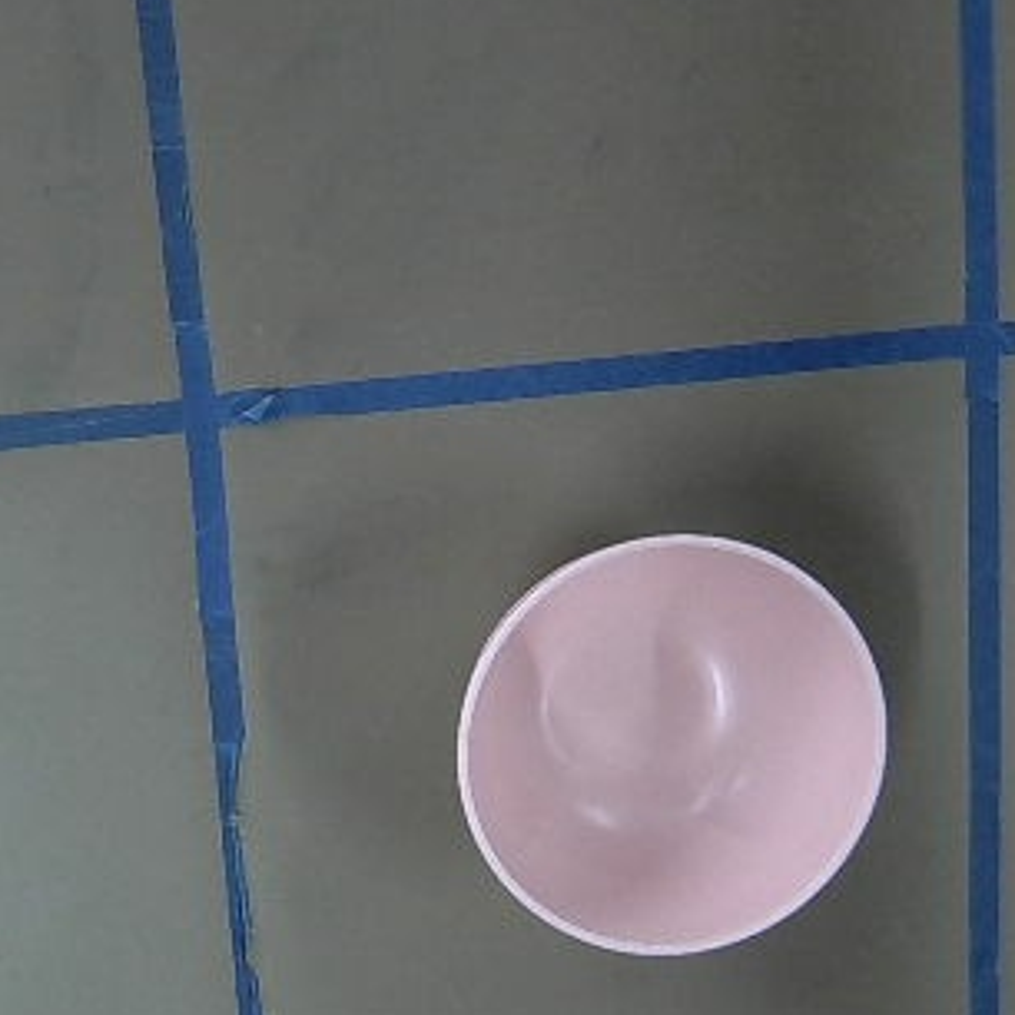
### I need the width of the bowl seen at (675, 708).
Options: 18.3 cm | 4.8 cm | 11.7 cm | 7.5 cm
11.7 cm

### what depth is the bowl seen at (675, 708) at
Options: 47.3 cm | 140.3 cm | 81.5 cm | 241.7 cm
47.3 cm

